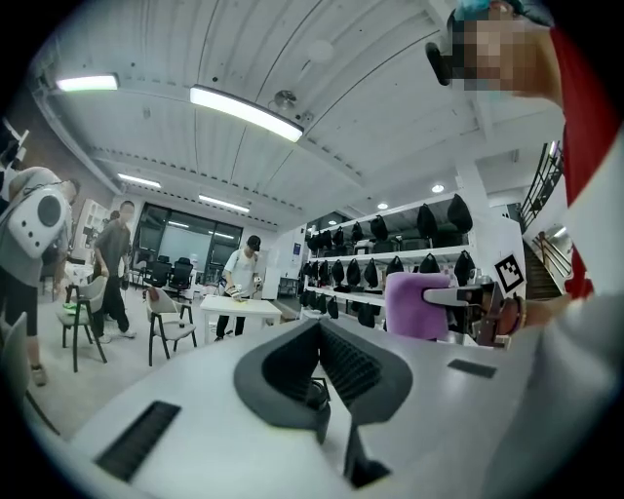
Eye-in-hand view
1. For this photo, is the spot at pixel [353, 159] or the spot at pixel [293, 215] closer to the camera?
the spot at pixel [353, 159]
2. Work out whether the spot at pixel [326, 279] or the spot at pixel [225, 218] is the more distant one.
the spot at pixel [225, 218]
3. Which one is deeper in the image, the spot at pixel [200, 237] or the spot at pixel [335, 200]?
the spot at pixel [200, 237]
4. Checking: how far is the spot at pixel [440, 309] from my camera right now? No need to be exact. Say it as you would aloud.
twenty centimetres
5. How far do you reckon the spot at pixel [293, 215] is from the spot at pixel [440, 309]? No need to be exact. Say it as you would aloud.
three hundred eighty-seven centimetres
